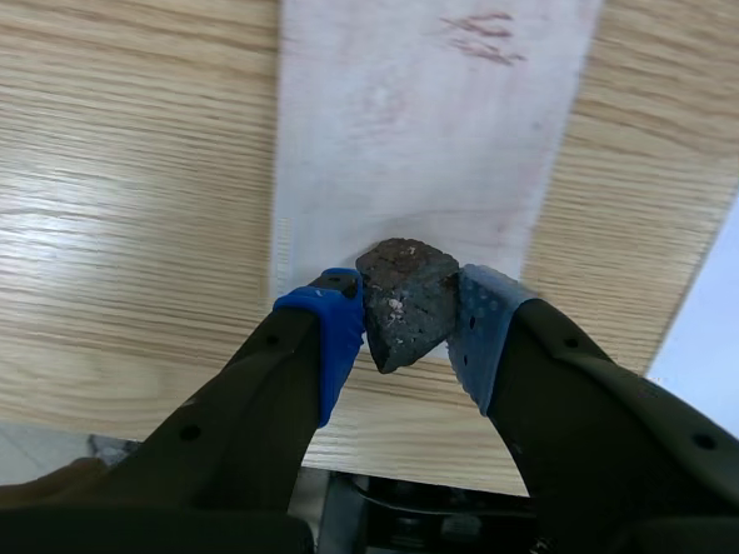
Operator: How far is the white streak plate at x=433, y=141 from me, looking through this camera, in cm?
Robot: 10.4 cm.
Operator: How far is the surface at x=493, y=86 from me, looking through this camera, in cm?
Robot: 9.9 cm.
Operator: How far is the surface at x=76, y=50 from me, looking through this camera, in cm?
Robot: 11.0 cm.
